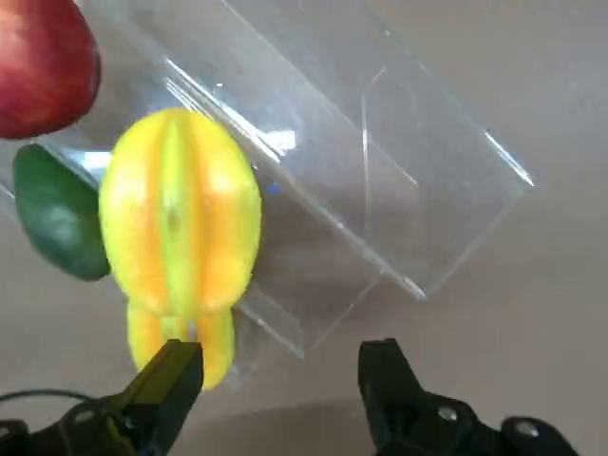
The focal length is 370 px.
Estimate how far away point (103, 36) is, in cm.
28.4
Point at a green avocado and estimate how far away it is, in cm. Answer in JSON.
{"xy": [58, 206], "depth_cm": 22.2}
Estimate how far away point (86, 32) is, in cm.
16.6
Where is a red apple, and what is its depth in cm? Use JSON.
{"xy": [49, 56], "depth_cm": 14.9}
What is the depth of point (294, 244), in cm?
31.8
